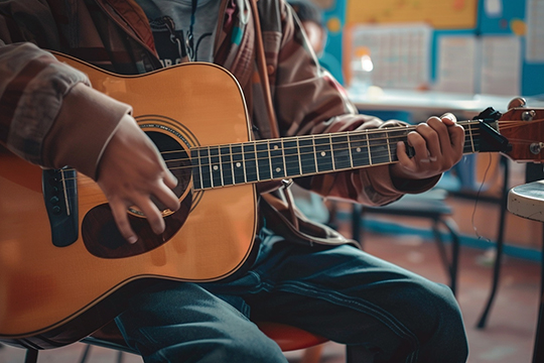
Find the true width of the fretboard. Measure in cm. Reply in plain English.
5.8 cm
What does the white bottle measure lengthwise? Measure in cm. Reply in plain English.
Approximately 18.1 cm.
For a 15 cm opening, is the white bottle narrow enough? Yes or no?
Yes.
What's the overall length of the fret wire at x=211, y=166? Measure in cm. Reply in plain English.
Around 5.9 cm, longest side.
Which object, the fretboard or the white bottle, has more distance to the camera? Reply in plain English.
The white bottle is farther.
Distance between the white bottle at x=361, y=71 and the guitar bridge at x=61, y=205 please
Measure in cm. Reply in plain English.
They're about 198.4 cm apart.
